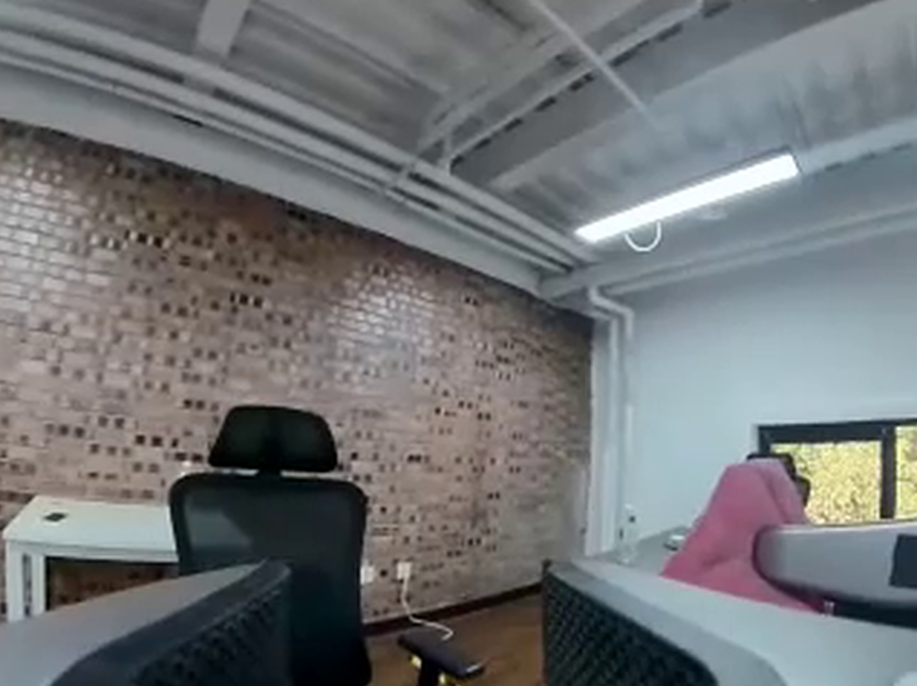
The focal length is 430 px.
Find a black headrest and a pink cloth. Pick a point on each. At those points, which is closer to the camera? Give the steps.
Black headrest: at (278, 442), depth ≈ 109.9 cm
Pink cloth: at (751, 497), depth ≈ 16.7 cm
Compare the depths: 16.7 < 109.9
Answer: pink cloth
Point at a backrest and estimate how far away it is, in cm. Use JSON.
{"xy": [226, 517], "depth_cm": 95.9}
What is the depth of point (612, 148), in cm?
227.7
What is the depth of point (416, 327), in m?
2.56
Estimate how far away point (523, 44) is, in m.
1.56
